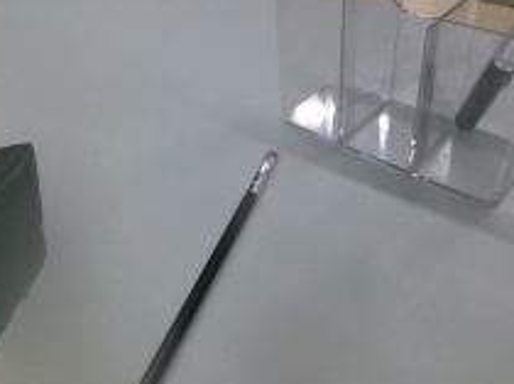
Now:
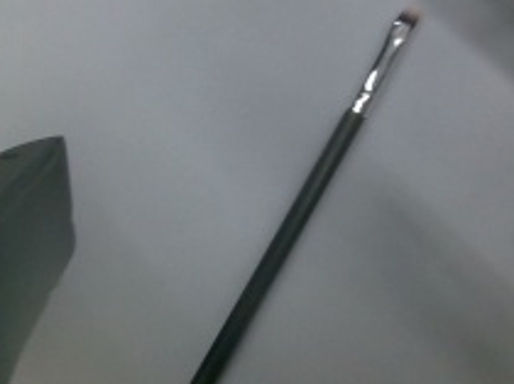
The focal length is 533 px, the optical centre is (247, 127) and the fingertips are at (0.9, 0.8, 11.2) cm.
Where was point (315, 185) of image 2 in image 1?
[233, 228]
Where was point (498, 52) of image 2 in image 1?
[326, 163]
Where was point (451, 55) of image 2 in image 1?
[301, 167]
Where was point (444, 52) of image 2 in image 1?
[297, 167]
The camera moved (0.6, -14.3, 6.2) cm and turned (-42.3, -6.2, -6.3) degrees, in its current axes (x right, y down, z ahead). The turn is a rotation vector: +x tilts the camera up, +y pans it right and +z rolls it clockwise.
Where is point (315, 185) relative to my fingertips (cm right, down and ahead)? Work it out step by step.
Same point in image 1: (233, 228)
Lens distortion: small
With the camera's turn undone = (233, 228) rotated by (42.3, 6.2, 6.3) degrees = (308, -199)
Shift in y = -199 − 185 = -384 px
Pixels from centre = -199 − 127 = -326 px
Depth = (focal length × move down − pixels from centre × move ahead) / shift = (533 × (-14.3) − (-326) × 6.2) / (-384) = (-7621.9 − (-2021.2)) / (-384) = -5600.7 / (-384) = 14.6 cm
Right of the camera = (x − centre x) × depth / focal length = (315 − 247) × 14.6 / 533 = 1.9 cm
Down from the camera = (y − centre y) × depth / focal length = (185 − 127) × 14.6 / 533 = 1.6 cm
From the fingertips = (right, down, depth) − fingertips = (1.9, 1.6, 14.6) − (0.9, 0.8, 11.2) = (1.0, 0.8, 3.4) cm
Between the fingers? no
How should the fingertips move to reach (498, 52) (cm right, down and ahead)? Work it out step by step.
Same point in image 1: (326, 163)
Lens distortion: small
With the camera's turn undone = (326, 163) rotated by (42.3, 6.2, 6.3) degrees = (440, -284)
Shift in y = -284 − 52 = -336 px
Pixels from centre = -284 − 127 = -411 px
Depth = (focal length × move down − pixels from centre × move ahead) / shift = (533 × (-14.3) − (-411) × 6.2) / (-336) = (-7621.9 − (-2548.2)) / (-336) = -5073.7 / (-336) = 15.1 cm
Right of the camera = (x − centre x) × depth / focal length = (498 − 247) × 15.1 / 533 = 7.1 cm
Down from the camera = (y − centre y) × depth / focal length = (52 − 127) × 15.1 / 533 = -2.1 cm
From the fingertips = (right, down, depth) − fingertips = (7.1, -2.1, 15.1) − (0.9, 0.8, 11.2) = (6.2, -2.9, 3.9) cm
Between the fingers? no
